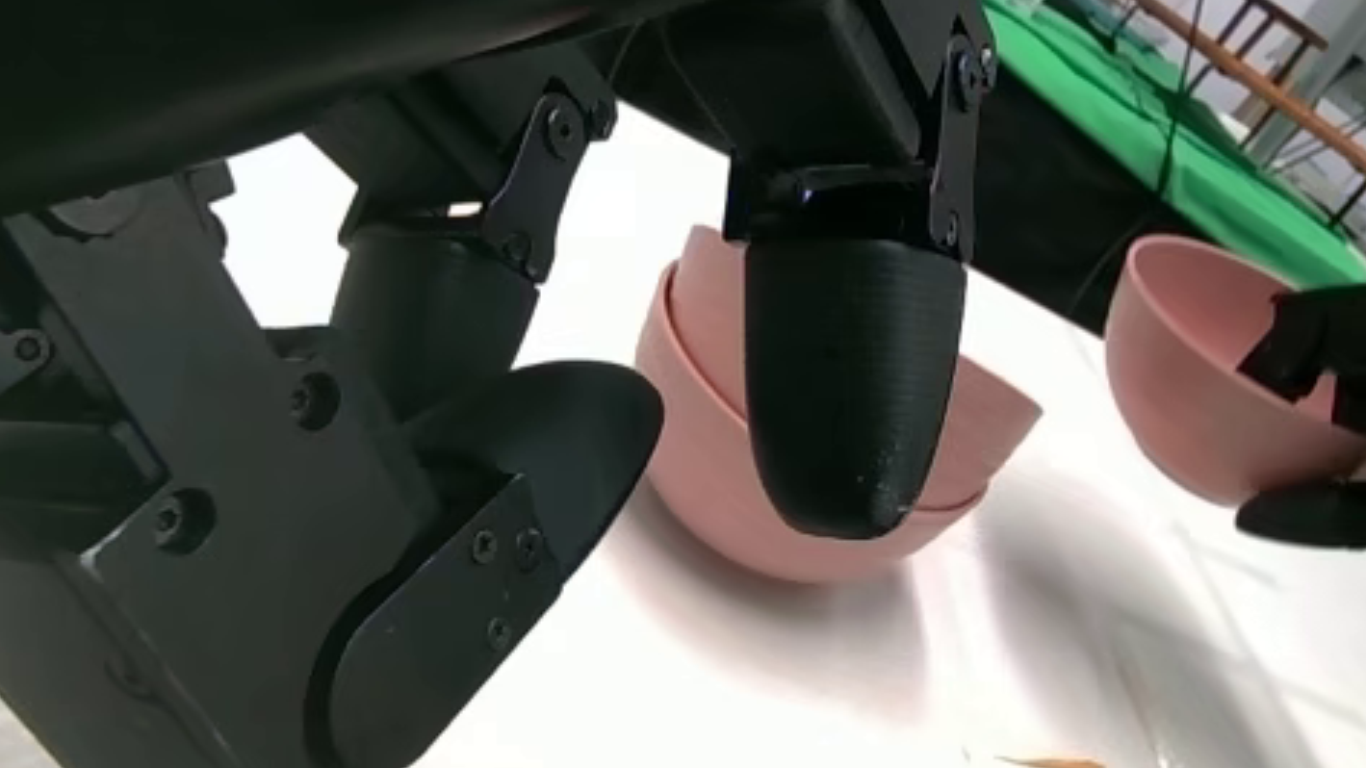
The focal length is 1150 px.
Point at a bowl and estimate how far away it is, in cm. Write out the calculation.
Position in the image: (1156, 359)
Endpoints: (1115, 295), (1355, 475)
Size in pixels = √((1355 − 1115)² + (475 − 295)²) = 300 px
Actual size ≈ 9.4 cm
Depth = focal length × actual size / size in pixels = 1150 × 9.4 / 300 = 36.0 cm
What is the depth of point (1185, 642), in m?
0.465
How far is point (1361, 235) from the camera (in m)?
1.609
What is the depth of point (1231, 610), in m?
0.517
